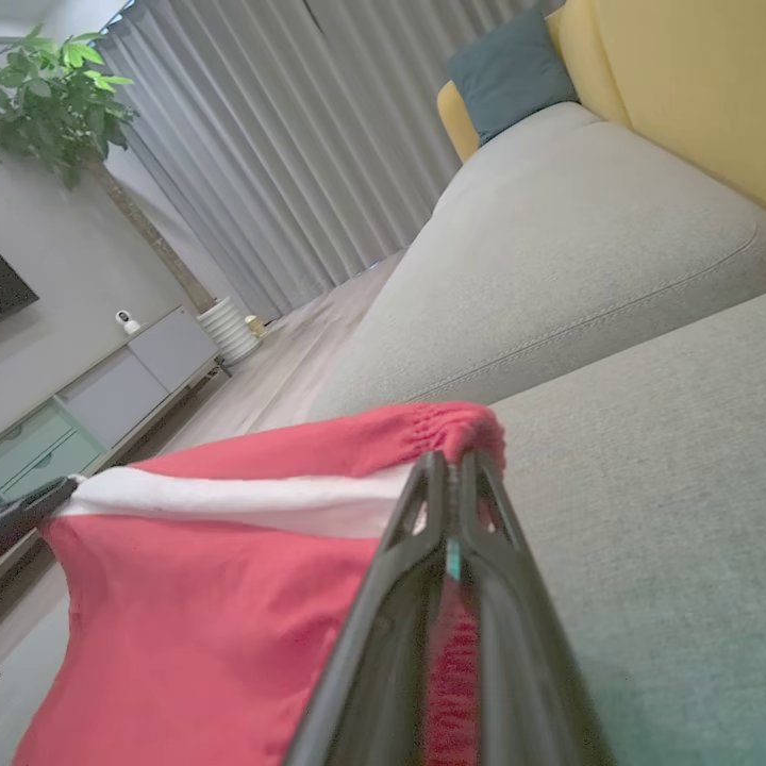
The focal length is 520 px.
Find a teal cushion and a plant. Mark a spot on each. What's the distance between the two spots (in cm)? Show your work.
Teal cushion: pixel (511, 73), depth ~ 222.0 cm
Plant: pixel (52, 96), depth ~ 264.3 cm
Difference across the image ~ 234.6 cm
Depth difference = 264.3 - 222.0 = 42.3 cm
Distance = sqrt(difference across the image**2 + depth difference**2) = sqrt(234.6**2 + 42.3**2) = 238.4 cm
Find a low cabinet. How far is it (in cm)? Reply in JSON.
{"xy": [85, 415], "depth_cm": 222.5}
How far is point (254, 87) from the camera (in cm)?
319.9
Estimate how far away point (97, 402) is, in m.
2.298
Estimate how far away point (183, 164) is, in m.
3.502
